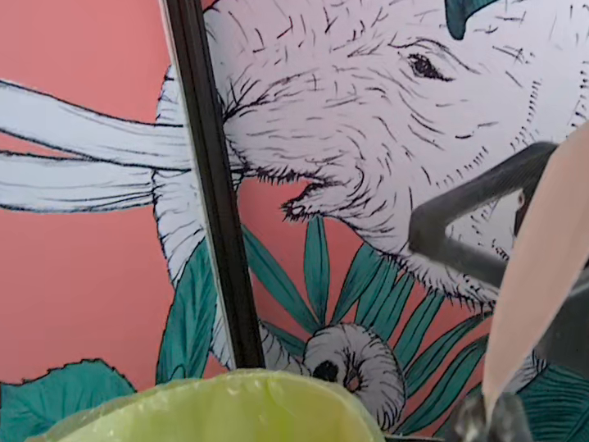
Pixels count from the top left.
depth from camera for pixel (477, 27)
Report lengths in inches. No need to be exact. 24
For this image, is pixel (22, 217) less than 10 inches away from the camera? no
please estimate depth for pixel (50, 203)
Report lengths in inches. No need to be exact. 27
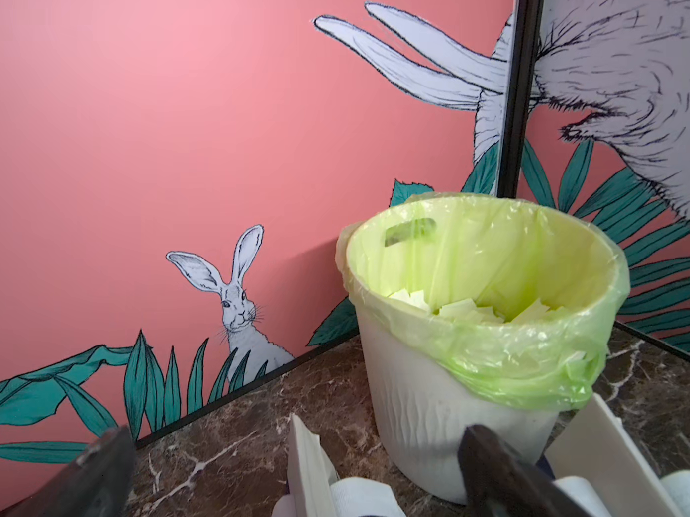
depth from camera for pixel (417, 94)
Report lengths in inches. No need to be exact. 26
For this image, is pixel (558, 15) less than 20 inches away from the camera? no
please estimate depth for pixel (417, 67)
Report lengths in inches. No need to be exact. 25
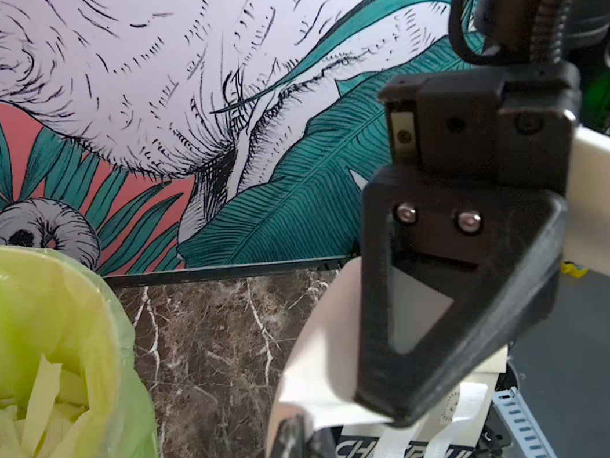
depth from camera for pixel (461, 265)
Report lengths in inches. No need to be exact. 5
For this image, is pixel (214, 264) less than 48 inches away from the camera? yes
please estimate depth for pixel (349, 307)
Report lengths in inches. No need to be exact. 5
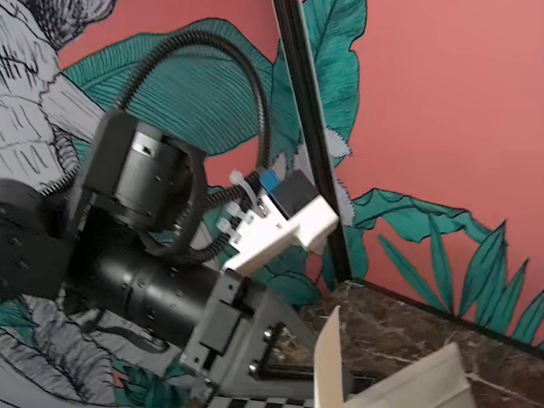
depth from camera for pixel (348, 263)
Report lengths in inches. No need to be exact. 37
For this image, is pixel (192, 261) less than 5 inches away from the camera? no
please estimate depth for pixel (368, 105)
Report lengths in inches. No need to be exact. 30
